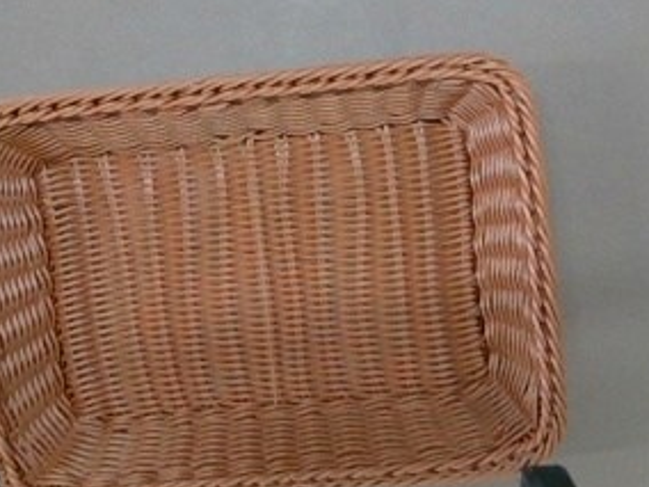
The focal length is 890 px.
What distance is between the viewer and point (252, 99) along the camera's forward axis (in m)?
0.49

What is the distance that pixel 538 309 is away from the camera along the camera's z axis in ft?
1.63

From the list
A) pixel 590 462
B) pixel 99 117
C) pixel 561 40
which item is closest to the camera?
pixel 99 117

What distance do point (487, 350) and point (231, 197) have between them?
184 millimetres

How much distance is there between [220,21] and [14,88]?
137mm

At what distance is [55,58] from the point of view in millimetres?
545

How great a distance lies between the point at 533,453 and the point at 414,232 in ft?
0.47

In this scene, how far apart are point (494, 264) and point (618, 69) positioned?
0.14 metres

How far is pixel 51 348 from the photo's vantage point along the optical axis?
1.842 ft

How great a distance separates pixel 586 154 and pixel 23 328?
36.0 cm

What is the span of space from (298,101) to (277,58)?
5.4 centimetres

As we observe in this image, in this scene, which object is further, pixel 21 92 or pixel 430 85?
pixel 21 92

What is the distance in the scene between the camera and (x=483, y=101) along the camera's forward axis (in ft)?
1.65

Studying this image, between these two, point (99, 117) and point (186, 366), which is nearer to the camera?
point (99, 117)

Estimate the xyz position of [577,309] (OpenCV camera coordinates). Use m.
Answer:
(0.158, 0.040, 0.563)

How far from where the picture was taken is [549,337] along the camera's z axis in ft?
1.64

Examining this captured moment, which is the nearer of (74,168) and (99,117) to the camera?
(99,117)

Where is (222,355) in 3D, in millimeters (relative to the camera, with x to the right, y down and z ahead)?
(-64, 69, 566)

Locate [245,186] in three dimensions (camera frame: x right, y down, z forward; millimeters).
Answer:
(-49, -36, 548)

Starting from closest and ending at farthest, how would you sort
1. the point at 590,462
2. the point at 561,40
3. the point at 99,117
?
1. the point at 99,117
2. the point at 561,40
3. the point at 590,462

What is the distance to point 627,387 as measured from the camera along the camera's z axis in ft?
1.87

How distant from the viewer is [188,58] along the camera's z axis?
0.54 meters

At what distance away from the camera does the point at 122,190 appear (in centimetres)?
55.0
